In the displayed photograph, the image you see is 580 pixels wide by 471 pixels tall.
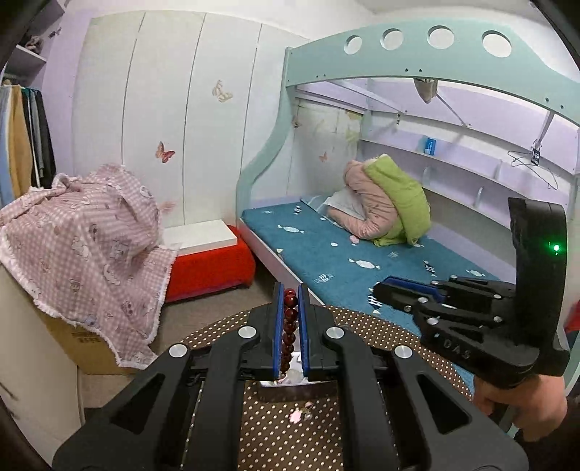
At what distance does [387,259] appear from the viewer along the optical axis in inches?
46.65

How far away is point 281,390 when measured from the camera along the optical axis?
0.749ft

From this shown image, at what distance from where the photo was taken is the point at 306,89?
1.357 m

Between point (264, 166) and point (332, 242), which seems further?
point (264, 166)

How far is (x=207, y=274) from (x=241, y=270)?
0.743 feet

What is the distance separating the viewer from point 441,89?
1.132 m

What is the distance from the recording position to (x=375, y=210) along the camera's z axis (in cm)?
129.2

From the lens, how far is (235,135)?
4.311ft

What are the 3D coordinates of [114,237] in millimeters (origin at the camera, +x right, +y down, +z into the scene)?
(-641, 13, 622)

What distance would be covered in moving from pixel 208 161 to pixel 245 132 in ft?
1.013

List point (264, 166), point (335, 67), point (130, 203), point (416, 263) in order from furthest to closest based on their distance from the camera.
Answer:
point (264, 166) > point (416, 263) > point (335, 67) > point (130, 203)

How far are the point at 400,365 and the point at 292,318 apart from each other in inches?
2.71

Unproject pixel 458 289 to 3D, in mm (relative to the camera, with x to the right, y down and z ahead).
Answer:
(146, 49, 148)

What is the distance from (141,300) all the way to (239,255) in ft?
2.181

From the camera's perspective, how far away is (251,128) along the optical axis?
4.411 ft

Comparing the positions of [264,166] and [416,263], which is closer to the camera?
[416,263]

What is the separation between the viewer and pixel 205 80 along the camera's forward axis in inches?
40.80

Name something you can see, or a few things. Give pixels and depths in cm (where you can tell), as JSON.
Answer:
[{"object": "round dotted table", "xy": [290, 431]}, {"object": "red bead bracelet", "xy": [289, 328]}, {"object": "metal tray", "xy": [295, 390], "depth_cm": 23.3}, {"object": "small pink charm", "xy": [298, 415], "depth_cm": 23.0}]
